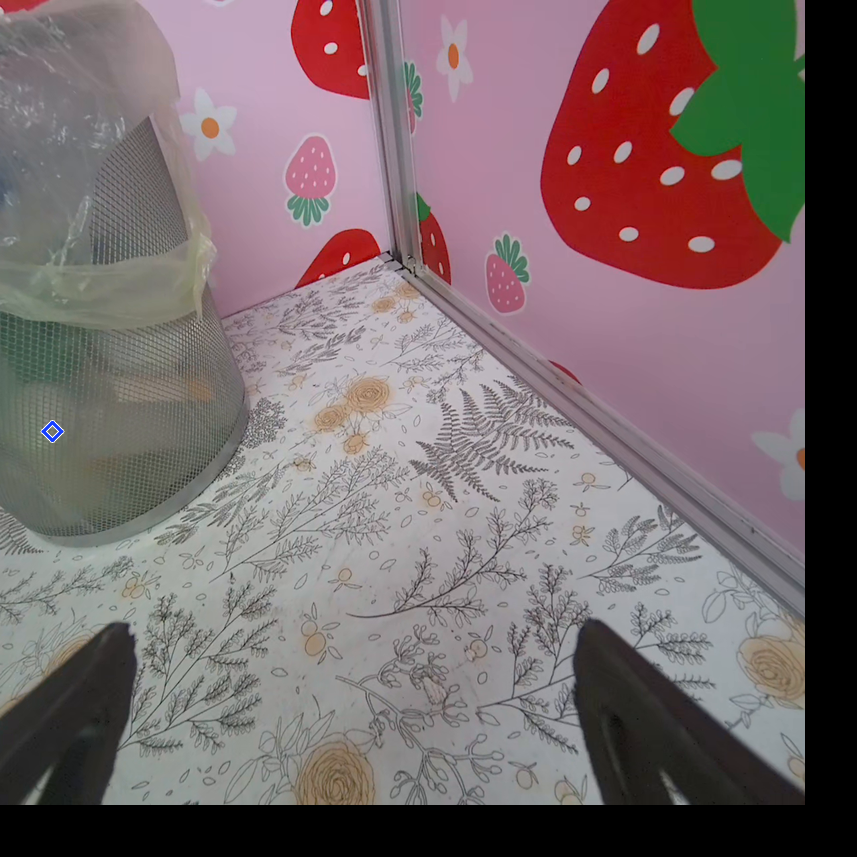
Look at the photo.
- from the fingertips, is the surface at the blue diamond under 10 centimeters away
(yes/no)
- no
